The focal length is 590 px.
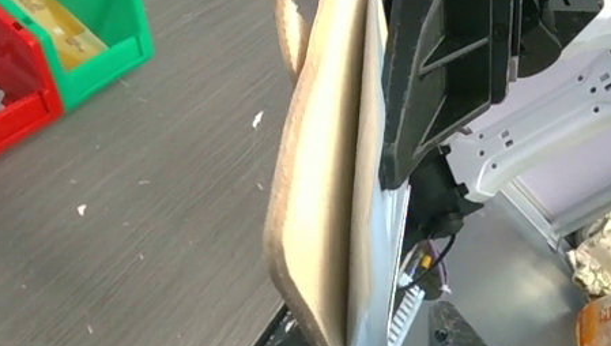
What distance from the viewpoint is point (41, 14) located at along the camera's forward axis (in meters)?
0.610

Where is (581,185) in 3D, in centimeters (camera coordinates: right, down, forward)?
(43.2, 1.8, 87.3)

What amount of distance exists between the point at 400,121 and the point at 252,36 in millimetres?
636

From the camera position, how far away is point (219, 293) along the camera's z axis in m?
0.559

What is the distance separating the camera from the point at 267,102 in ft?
2.372

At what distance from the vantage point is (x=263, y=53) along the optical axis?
2.501ft

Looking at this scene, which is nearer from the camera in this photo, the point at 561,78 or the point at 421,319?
the point at 421,319

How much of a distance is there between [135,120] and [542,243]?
635mm

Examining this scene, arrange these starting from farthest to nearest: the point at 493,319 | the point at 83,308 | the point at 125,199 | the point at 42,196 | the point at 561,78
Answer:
the point at 561,78
the point at 493,319
the point at 125,199
the point at 42,196
the point at 83,308

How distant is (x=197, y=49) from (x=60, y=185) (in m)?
0.242

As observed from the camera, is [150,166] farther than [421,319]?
No

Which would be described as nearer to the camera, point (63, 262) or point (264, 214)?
point (63, 262)

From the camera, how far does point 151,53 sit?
62.5 cm

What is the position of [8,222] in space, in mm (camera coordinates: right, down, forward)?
(-230, 41, 497)

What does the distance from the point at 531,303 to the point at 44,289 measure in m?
0.624

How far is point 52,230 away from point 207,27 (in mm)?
322

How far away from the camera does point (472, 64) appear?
0.205 m

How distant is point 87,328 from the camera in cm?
48.2

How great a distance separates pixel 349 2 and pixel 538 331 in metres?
0.782

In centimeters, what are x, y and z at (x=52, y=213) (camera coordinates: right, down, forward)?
(-20.6, 3.5, 51.9)

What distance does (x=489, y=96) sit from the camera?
0.692ft

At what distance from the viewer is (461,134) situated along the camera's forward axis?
1.947 feet

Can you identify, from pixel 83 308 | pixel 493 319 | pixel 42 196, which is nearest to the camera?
pixel 83 308
